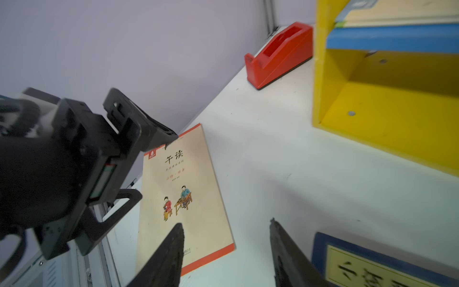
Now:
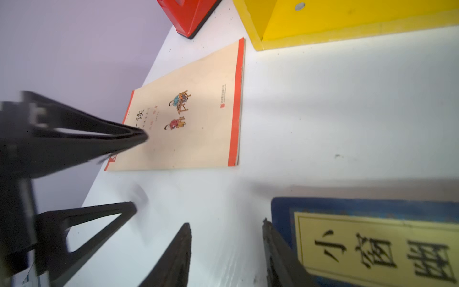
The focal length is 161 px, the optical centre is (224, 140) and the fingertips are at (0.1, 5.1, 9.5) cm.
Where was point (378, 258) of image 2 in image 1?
[374, 284]
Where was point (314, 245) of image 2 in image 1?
[338, 267]
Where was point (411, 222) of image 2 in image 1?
[396, 271]
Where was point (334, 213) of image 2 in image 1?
[353, 253]
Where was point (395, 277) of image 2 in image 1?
out of view
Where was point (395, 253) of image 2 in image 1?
[383, 284]
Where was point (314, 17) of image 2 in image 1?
[359, 125]
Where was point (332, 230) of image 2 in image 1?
[350, 262]
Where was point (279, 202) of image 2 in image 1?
[319, 236]
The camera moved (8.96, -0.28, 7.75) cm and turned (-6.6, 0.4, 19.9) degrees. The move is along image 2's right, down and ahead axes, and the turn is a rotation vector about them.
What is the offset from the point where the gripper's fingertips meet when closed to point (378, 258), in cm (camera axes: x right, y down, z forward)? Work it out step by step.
In image 1: (374, 284)
Lens distortion: small, but non-square pixels can throw off triangulation
Estimated depth ≈ 8.0 cm
Right of the camera ≈ 7.6 cm
Down from the camera ≈ 5.5 cm
Offset = (right, down, depth) - fingertips = (7.6, 5.5, 8.0) - (0.1, 5.1, 9.5) = (7.5, 0.4, -1.5) cm
Between the fingers? no
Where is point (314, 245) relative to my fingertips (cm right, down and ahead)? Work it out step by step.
In image 1: (338, 267)
Lens distortion: small, but non-square pixels can throw off triangulation
Estimated depth ≈ 9.2 cm
Right of the camera ≈ 5.2 cm
Down from the camera ≈ 5.6 cm
Offset = (right, down, depth) - fingertips = (5.2, 5.6, 9.2) - (0.1, 5.1, 9.5) = (5.1, 0.5, -0.3) cm
Between the fingers? no
